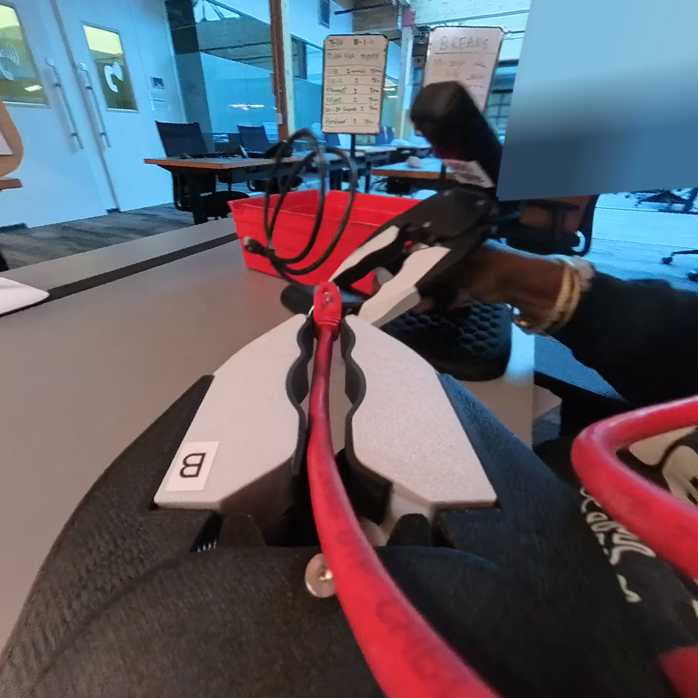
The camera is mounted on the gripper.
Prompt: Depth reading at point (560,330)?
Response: 311mm.

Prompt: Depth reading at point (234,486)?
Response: 65mm.

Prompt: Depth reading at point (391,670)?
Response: 42mm.

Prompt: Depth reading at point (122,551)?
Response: 54mm.

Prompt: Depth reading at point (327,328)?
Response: 131mm.

